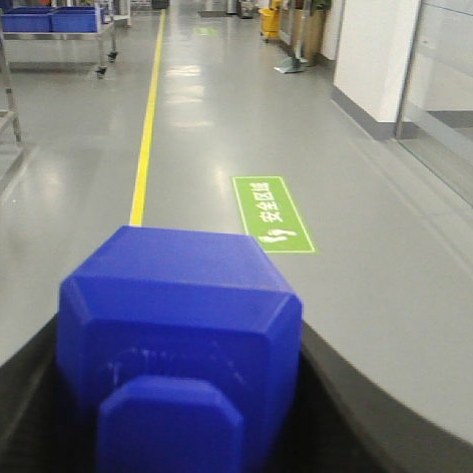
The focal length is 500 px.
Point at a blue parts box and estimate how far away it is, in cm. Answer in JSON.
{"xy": [162, 303], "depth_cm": 8.7}
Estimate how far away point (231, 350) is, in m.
0.082
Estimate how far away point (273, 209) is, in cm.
235.4
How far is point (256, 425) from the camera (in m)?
0.086
